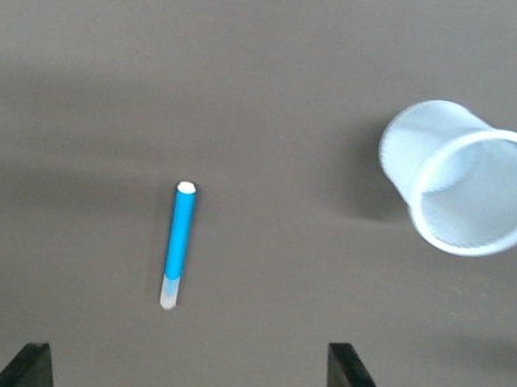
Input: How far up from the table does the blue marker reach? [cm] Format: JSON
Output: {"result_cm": 1.6}
